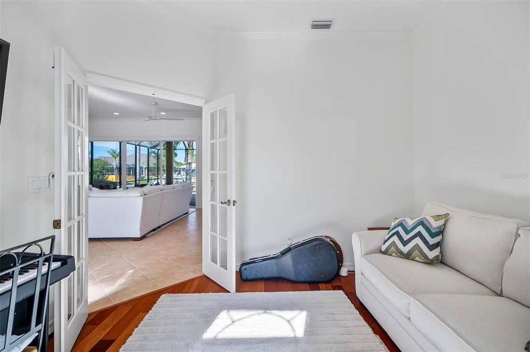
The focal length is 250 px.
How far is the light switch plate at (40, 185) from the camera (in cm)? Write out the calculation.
Endpoints: (27, 184), (49, 184)
Actual size ≈ 15.4 cm
Size in pixels = 49 − 27 = 22 px
Depth = focal length × actual size ÷ size in pixels = 250 × 15.4 ÷ 22 = 175.0 cm
